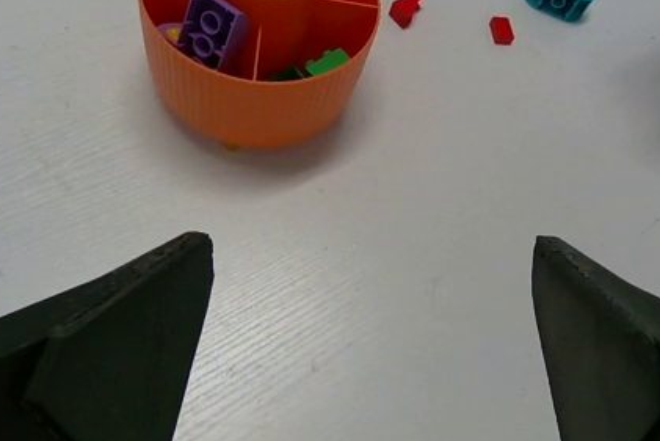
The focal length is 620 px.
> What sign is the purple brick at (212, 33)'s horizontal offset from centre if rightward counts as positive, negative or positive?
Negative.
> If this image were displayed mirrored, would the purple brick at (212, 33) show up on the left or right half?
Right.
